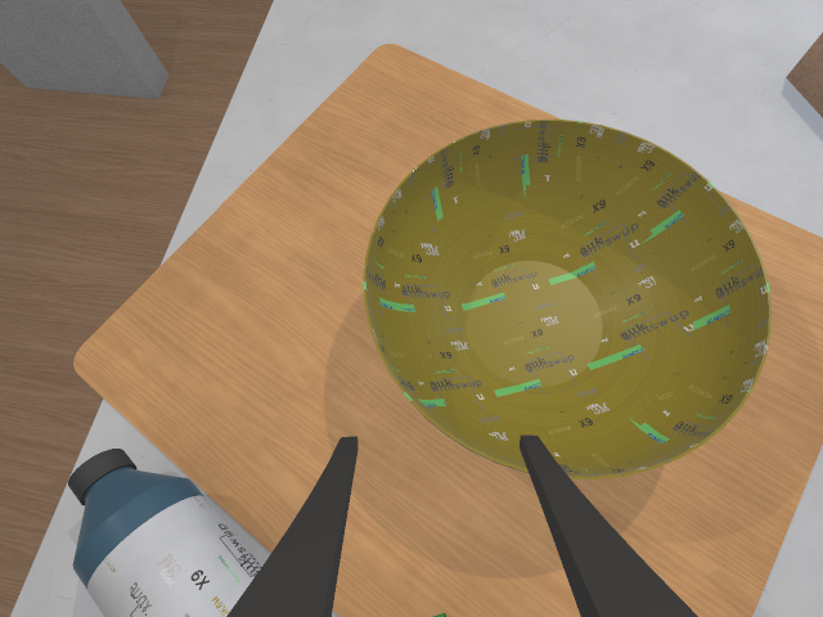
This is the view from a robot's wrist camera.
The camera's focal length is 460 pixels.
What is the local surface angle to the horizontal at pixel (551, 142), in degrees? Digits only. 78
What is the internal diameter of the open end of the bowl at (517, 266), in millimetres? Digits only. 203
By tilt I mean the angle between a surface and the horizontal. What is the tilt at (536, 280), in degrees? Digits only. 0
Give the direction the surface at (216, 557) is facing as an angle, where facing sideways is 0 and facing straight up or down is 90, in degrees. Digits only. 33
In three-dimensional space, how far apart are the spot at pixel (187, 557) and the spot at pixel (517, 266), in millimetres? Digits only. 258
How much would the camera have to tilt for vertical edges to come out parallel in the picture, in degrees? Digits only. 67
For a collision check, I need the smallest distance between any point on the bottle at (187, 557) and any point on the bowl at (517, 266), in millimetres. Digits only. 116
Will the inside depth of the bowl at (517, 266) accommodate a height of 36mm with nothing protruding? Yep.
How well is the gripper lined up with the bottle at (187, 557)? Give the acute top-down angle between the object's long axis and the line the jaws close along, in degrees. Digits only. 43
